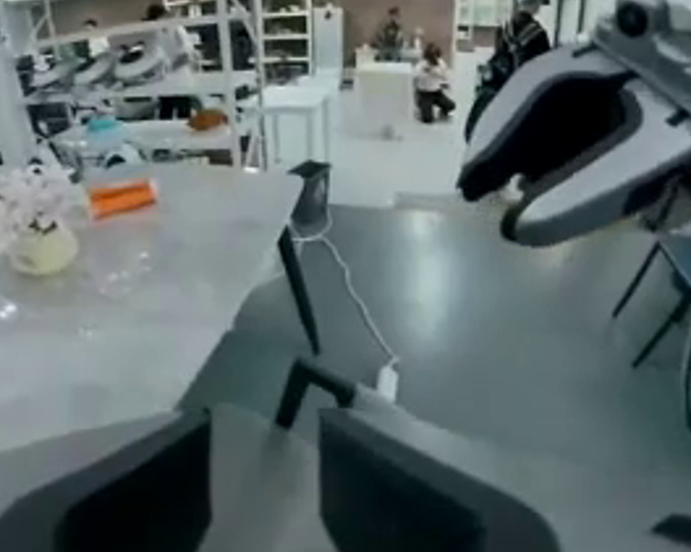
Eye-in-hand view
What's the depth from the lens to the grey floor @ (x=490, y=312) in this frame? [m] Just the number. 1.75
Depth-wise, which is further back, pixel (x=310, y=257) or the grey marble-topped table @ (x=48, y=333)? pixel (x=310, y=257)
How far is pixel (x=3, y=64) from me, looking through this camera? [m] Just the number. 2.08
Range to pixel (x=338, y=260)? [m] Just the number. 2.02
